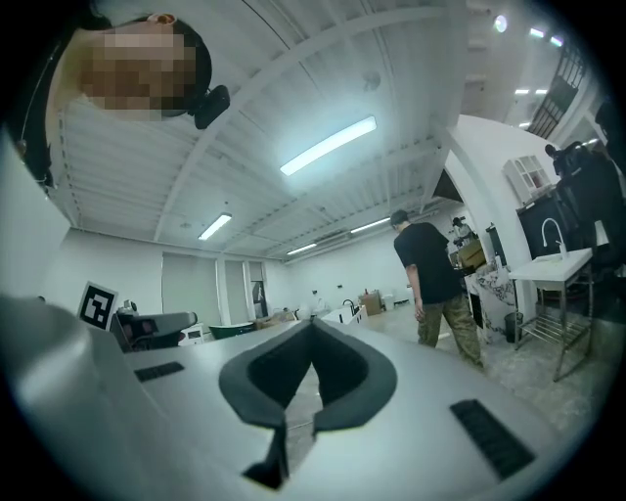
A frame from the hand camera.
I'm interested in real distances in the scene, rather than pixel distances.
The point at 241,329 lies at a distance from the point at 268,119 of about 3678 mm.
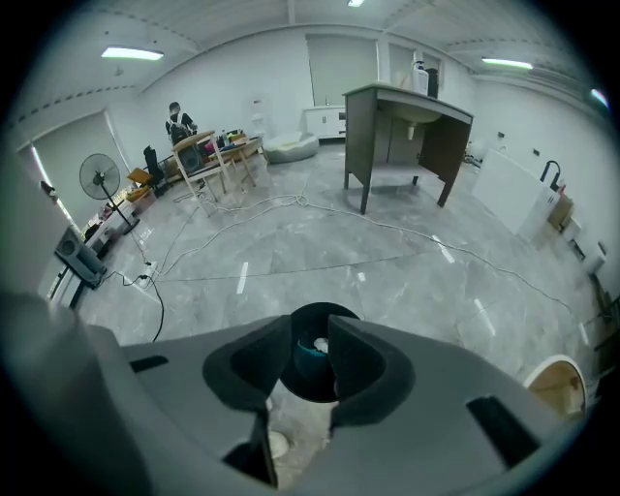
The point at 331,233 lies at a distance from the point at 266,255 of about 386 mm.
